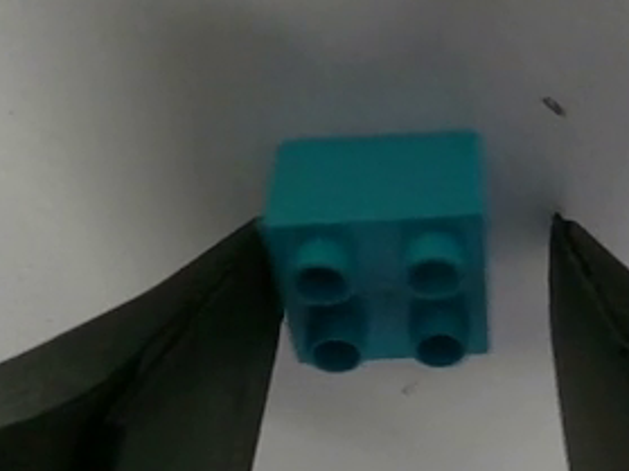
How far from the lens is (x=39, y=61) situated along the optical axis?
132 mm

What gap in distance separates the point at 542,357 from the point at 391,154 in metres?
0.063

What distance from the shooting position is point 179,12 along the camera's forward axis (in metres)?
0.124

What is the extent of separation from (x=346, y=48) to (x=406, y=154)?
0.018m

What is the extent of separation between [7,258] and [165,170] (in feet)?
0.120

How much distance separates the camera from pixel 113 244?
0.159 meters

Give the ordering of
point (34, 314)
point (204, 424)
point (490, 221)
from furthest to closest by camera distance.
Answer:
point (34, 314) → point (490, 221) → point (204, 424)

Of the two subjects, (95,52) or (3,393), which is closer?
(3,393)

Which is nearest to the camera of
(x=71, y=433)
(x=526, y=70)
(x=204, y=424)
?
(x=71, y=433)

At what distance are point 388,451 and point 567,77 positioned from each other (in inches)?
4.05

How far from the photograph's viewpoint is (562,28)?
0.392ft

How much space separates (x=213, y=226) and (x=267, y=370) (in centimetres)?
2.9

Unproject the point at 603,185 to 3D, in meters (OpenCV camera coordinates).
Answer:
(0.047, -0.008, 0.139)

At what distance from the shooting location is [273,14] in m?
0.123

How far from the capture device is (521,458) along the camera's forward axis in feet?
0.647

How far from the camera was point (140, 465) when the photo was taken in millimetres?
85

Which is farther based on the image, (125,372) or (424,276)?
(424,276)

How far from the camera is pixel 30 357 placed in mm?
95

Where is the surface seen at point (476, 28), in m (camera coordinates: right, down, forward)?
(0.023, -0.029, 0.121)

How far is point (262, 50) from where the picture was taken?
12.7 cm

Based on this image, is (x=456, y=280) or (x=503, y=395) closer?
(x=456, y=280)

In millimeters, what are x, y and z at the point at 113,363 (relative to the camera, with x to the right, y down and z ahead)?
(-19, 12, 89)

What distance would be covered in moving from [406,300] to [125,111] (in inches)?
2.01
